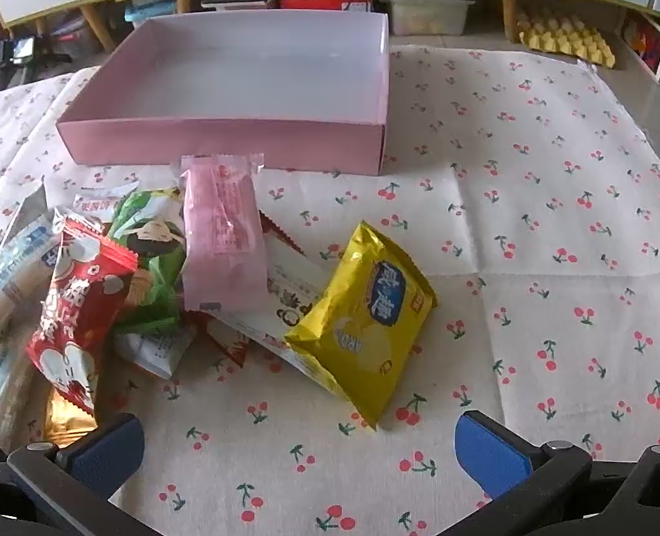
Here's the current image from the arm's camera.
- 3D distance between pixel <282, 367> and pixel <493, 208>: 17.8 centimetres
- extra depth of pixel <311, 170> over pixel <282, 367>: 9.2 centimetres
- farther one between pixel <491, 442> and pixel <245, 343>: pixel <245, 343>
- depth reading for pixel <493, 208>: 31.3 centimetres
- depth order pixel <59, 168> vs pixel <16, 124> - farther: pixel <16, 124>
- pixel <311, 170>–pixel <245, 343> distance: 14.6 centimetres
